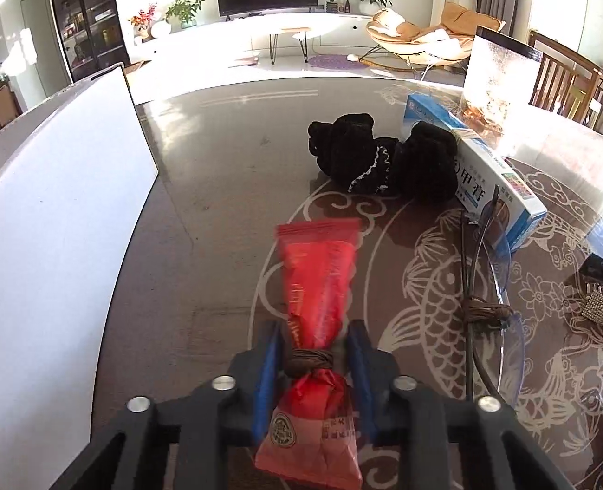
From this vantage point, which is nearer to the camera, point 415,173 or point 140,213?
point 415,173

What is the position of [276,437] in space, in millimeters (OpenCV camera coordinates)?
(-9, 66, 82)

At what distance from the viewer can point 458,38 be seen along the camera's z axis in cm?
125.9

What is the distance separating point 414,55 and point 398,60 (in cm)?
43.2

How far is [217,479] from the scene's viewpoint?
0.04 meters

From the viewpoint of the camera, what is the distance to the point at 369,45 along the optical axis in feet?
6.65

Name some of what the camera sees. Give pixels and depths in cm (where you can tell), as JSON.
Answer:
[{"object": "white board", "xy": [39, 232]}, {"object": "black scrunchie", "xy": [373, 156], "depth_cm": 16.3}, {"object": "red snack packet", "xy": [317, 286], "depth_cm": 11.8}]

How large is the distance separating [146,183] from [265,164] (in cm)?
9.5

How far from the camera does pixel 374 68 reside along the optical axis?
5.889ft

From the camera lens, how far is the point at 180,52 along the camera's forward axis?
2.00 metres

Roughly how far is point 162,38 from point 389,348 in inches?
114.48

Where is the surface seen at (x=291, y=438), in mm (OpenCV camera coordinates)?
(-4, 65, 81)

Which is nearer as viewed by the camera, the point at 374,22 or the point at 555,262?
the point at 555,262

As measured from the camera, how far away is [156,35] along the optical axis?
1886mm

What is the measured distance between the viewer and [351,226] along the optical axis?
14.4cm

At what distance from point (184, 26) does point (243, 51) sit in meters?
0.68

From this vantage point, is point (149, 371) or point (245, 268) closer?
point (149, 371)

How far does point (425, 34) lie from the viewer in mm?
1160
